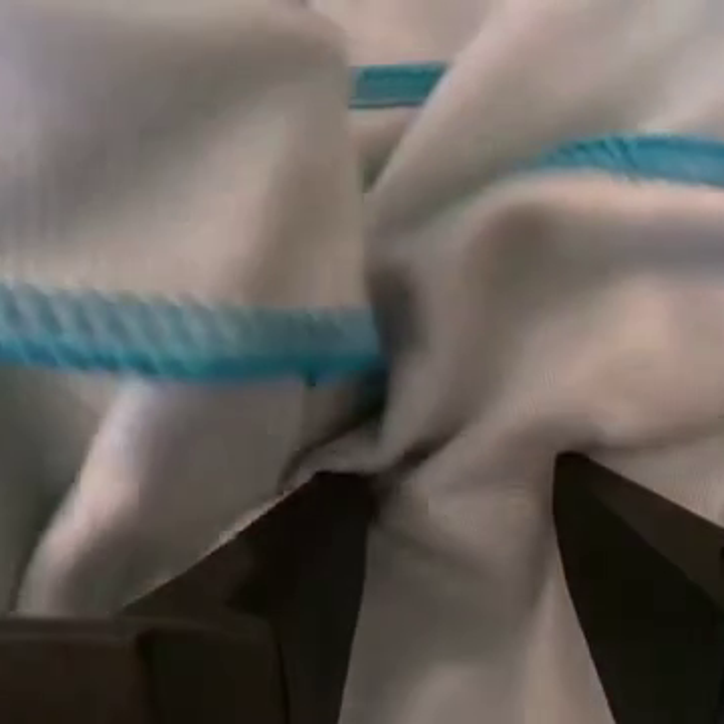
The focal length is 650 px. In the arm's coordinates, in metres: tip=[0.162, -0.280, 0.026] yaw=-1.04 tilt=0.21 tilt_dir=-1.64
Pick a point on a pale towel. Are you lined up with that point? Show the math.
Pale towel: at (638, 302)
Going straight down, the gripper lands at: (462, 481)
Error right in the picture ≈ 0.026 m
Error up in the picture ≈ 0.031 m
Picture right, in the arm's axes = (cos(yaw), sin(yaw)) = (cos(-1.04), sin(-1.04)) = (0.506, -0.862)
Picture up, in the arm's axes = (-sin(yaw), cos(yaw)) = (0.862, 0.506)
Move = error right × picture right + error up × picture up = 0.026 × (0.506, -0.862) + 0.031 × (0.862, 0.506) = (0.040, -0.007) m
Target = tip + move = (0.162, -0.280) + (0.040, -0.007) = (0.202, -0.287) m
Distance to move = √(0.040² + (-0.007)²) = 0.041 m
Lined up (within 0.02 m)? 0.041 ≥ 0.02, so no
